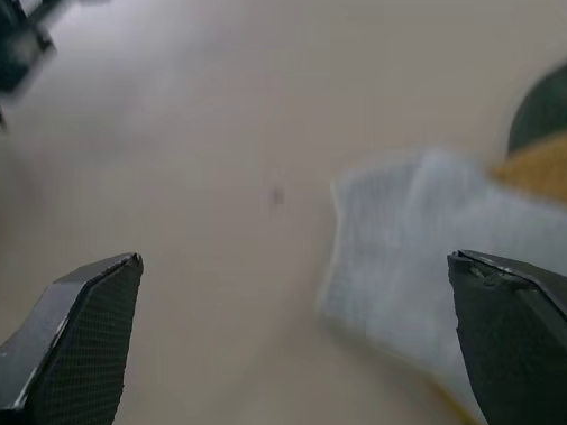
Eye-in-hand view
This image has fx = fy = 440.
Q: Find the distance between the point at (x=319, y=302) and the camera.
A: About 7.7 in.
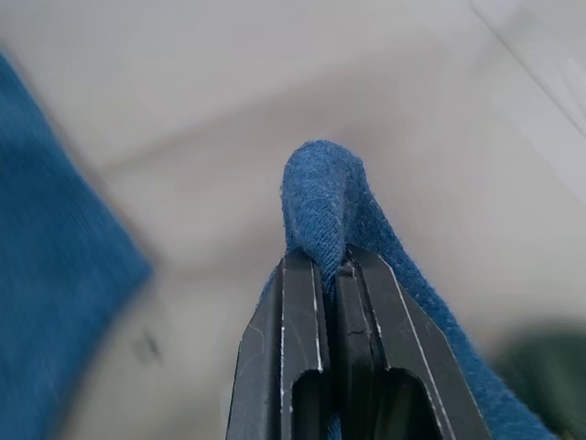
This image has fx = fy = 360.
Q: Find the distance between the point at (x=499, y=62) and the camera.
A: About 7.6 in.
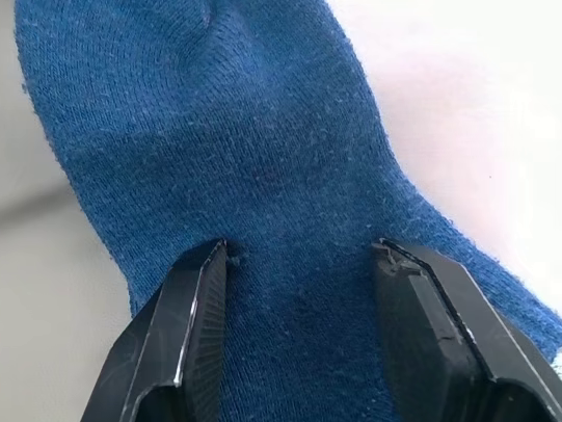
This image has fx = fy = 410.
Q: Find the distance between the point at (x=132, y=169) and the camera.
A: About 3.6 in.
